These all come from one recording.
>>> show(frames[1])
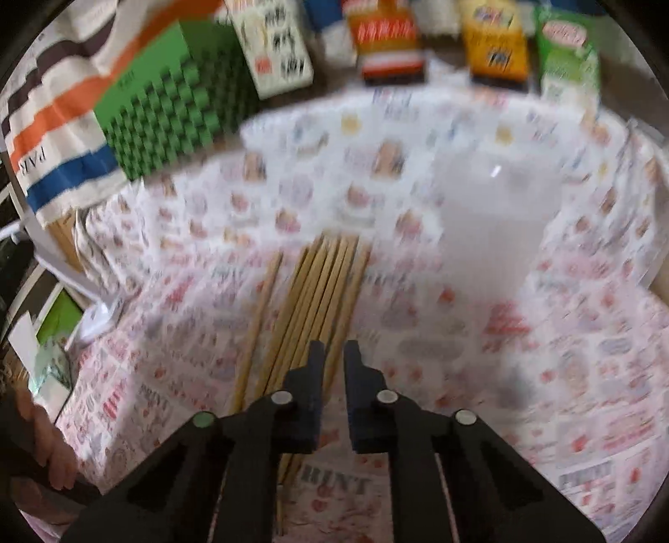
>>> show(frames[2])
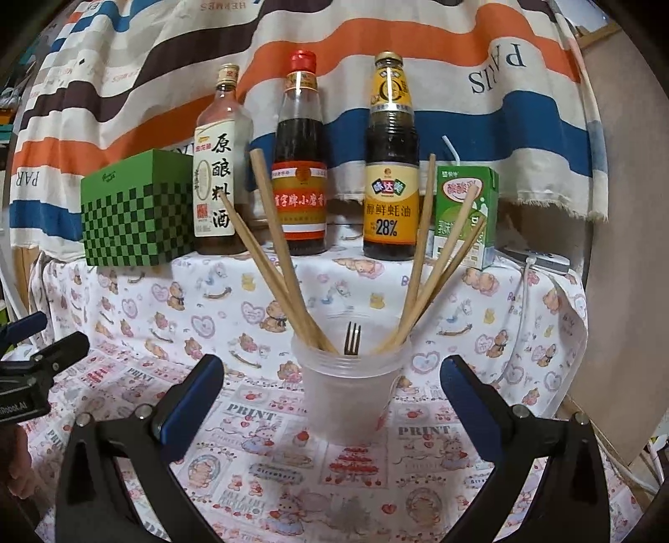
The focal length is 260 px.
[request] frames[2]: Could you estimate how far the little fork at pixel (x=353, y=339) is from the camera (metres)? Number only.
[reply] 0.183
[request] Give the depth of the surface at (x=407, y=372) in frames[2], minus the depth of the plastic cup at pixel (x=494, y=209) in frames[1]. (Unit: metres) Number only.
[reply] 0.158
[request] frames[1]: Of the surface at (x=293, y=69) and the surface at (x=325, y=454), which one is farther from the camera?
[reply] surface at (x=293, y=69)
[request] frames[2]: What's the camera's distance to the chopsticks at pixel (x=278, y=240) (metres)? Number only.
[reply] 0.154
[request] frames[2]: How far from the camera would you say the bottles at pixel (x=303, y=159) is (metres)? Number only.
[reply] 0.247
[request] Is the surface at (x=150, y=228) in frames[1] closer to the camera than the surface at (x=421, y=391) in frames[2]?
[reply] No.
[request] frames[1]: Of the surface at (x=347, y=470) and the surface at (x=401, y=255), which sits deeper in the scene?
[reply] surface at (x=401, y=255)
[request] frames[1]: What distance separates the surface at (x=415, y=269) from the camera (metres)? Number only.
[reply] 0.222
